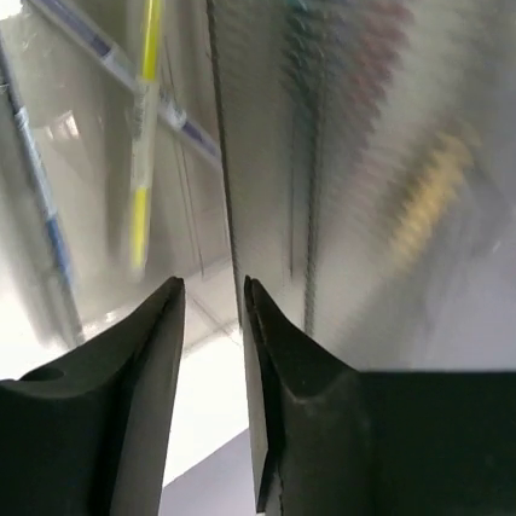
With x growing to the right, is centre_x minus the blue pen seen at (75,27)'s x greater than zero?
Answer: Yes.
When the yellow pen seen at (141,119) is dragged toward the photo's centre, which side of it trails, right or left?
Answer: Left.
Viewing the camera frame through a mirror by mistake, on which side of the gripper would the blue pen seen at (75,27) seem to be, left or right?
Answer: Right.
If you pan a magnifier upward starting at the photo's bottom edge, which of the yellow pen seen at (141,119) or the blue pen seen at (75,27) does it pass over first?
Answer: The yellow pen.
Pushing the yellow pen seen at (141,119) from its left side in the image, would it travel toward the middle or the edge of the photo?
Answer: The middle.
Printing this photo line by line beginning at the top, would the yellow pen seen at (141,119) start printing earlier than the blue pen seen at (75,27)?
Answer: No.
